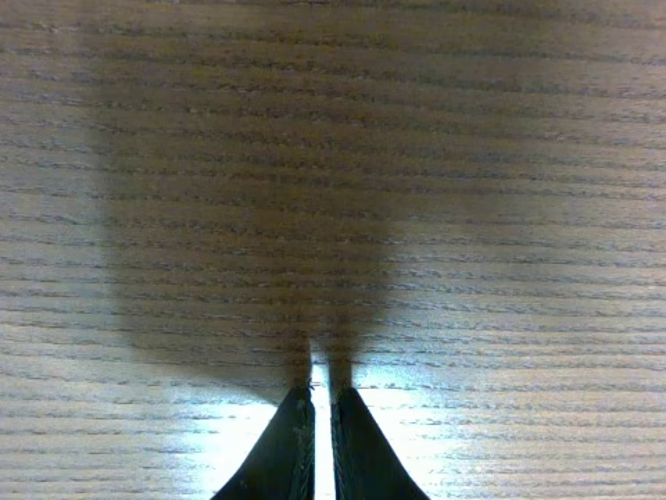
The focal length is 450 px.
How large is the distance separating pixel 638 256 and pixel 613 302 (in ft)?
0.04

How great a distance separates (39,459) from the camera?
0.10 meters

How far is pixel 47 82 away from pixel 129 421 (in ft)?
0.23

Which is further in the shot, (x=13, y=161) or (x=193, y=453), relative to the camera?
(x=193, y=453)

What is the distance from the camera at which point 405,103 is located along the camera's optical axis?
7.9 centimetres

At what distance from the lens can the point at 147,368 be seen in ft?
0.30

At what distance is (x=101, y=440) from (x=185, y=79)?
0.08 m

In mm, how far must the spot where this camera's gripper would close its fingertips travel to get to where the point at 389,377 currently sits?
17

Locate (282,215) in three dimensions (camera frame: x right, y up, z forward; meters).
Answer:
(-0.010, 0.006, 0.084)

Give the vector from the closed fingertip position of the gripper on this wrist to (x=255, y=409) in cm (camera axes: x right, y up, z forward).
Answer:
(-1.4, -0.1, 0.3)

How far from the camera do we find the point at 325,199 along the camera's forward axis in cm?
8.4

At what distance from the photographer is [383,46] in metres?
0.08

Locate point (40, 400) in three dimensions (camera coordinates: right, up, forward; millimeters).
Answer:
(-61, -32, 93)

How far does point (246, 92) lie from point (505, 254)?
2.30 inches

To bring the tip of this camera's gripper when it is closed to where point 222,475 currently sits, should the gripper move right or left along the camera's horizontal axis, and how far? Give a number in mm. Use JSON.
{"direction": "left", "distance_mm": 23}

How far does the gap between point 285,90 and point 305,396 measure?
0.187ft

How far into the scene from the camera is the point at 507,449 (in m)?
0.11

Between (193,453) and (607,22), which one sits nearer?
(607,22)

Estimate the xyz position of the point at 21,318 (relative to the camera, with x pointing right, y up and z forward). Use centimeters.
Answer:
(-6.1, -1.3, 8.6)

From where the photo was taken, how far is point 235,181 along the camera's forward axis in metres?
0.08

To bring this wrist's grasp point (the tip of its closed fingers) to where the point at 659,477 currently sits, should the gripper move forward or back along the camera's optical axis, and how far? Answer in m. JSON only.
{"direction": "forward", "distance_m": 0.020}

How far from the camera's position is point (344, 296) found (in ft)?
0.30

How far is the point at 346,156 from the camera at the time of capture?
8.2cm

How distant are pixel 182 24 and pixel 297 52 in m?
0.02
